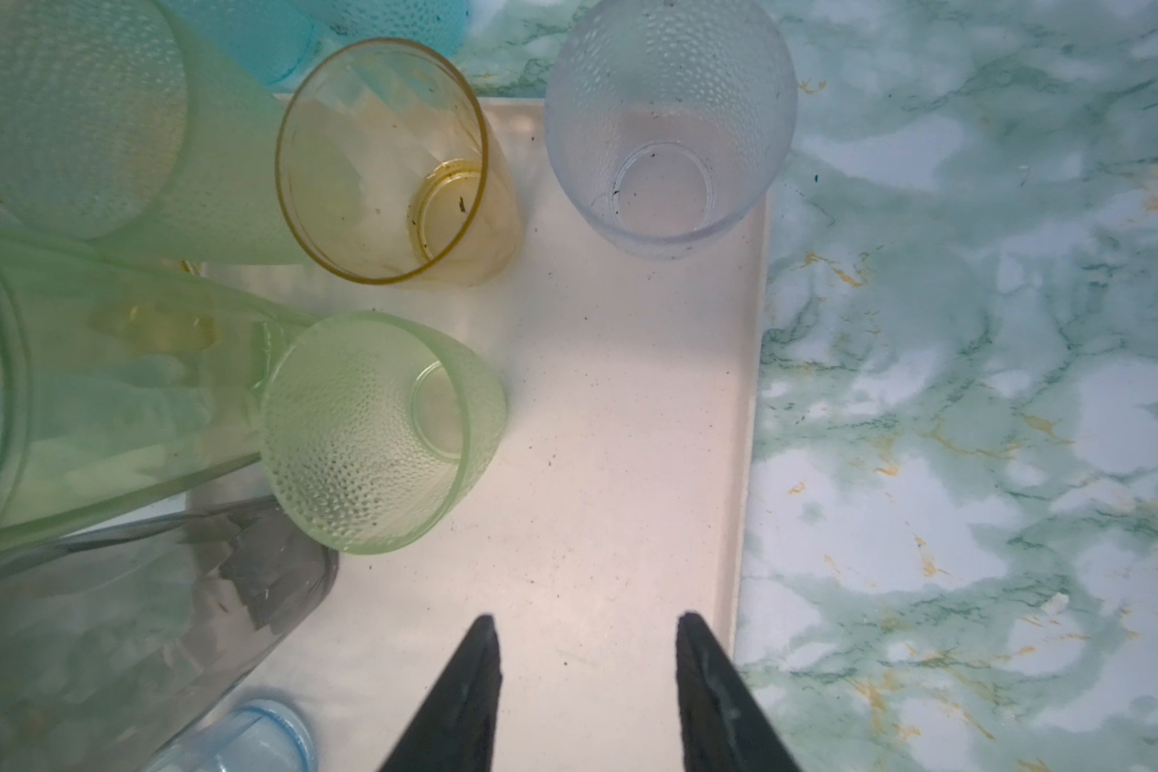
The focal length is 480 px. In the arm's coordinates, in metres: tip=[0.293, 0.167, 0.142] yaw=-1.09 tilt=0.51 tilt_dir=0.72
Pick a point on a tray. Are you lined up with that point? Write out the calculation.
Tray: pixel (592, 537)
Where the gripper would land: (612, 492)
Error right in the picture ≈ -0.010 m
Error up in the picture ≈ -0.021 m
Picture right, in the arm's axes = (cos(yaw), sin(yaw)) = (cos(-1.09), sin(-1.09)) = (0.462, -0.887)
Picture up, in the arm's axes = (-sin(yaw), cos(yaw)) = (0.887, 0.462)
Move = error right * picture right + error up * picture up = -0.010 * (0.462, -0.887) + (-0.021) * (0.887, 0.462) = (-0.023, -0.001) m
Target = tip + move = (0.293, 0.167) + (-0.023, -0.001) = (0.270, 0.166) m
Distance to move = sqrt((-0.023)^2 + (-0.001)^2) = 0.023 m
Lined up (within 0.02 m)? 0.023 >= 0.02, so no
